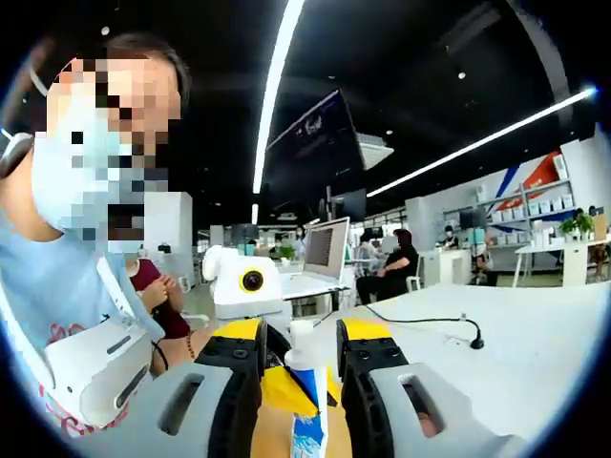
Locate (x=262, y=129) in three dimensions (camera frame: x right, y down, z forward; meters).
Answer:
(-0.523, -1.298, 2.342)

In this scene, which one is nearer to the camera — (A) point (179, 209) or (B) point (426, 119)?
(B) point (426, 119)

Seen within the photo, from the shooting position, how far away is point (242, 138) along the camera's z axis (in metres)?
3.021

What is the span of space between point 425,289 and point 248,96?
8.936 ft

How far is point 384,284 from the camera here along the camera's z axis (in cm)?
214.5

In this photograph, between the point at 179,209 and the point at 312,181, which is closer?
the point at 312,181

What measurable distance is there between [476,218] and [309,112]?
3.683 metres

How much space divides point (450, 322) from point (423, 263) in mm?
2983

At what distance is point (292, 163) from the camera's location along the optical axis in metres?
0.885

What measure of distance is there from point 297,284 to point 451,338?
1.854 ft

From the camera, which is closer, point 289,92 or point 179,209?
point 289,92

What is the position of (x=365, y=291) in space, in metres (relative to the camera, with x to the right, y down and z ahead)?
(0.758, 0.747, 2.297)

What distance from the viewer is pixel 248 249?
4142 millimetres

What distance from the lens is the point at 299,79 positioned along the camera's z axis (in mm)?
1994

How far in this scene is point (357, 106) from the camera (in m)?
2.399

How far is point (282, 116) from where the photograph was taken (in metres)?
2.638

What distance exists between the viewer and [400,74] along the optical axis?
1706 mm

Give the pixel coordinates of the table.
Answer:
(535,334)

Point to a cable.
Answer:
[477,342]

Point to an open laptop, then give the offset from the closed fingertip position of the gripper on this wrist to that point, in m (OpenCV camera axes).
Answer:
(326, 248), offset (0.083, 0.019, 0.683)
